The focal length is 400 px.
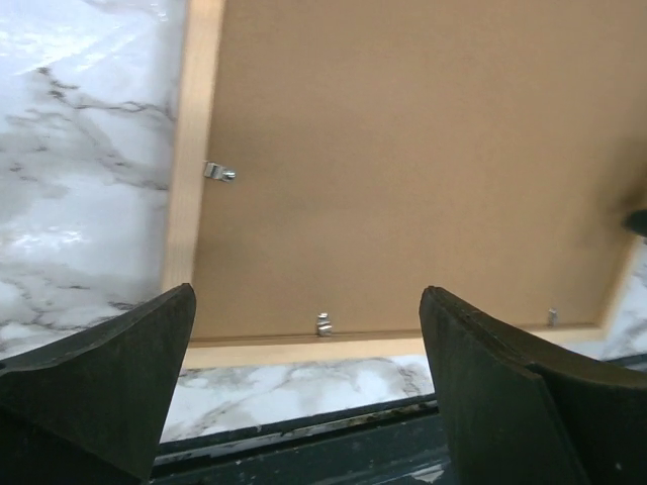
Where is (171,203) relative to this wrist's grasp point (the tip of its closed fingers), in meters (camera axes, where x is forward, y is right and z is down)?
(0.065, -0.078, -0.043)

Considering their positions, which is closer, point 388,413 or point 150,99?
point 150,99

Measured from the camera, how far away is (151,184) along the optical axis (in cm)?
21.0

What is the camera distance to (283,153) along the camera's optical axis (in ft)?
0.765

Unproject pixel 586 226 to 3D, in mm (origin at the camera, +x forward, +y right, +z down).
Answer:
(356, 237, -19)

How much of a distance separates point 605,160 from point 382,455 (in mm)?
325

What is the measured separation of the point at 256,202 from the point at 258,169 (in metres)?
0.020

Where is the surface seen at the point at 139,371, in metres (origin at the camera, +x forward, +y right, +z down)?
(0.104, -0.049, 0.033)

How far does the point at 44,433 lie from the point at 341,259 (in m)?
0.206

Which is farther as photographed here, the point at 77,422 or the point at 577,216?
the point at 577,216

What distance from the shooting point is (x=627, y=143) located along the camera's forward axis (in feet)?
1.122

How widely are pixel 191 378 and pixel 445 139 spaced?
0.230 meters

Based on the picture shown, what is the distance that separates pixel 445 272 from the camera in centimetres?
30.6

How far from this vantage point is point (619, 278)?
40.2 cm

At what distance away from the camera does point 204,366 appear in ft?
0.769

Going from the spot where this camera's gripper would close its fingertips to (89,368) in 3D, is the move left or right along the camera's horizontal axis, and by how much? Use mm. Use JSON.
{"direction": "left", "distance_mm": 43}

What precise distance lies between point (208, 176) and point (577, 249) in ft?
1.085

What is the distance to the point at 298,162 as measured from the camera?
238 mm

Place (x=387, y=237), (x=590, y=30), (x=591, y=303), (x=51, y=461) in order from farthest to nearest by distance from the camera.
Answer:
(x=591, y=303) > (x=590, y=30) > (x=387, y=237) > (x=51, y=461)

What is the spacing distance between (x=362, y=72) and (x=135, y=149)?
5.37 inches

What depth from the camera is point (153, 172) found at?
208 millimetres

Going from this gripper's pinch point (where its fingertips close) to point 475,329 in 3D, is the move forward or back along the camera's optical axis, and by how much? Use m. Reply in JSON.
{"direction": "back", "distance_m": 0.048}

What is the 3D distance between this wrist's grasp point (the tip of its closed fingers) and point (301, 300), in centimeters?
11.4

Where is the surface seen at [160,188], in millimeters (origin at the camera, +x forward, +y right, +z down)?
(212, -89, -32)

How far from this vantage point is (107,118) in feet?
0.631

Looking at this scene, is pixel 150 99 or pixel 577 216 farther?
pixel 577 216

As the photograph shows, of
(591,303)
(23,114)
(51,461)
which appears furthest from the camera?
(591,303)
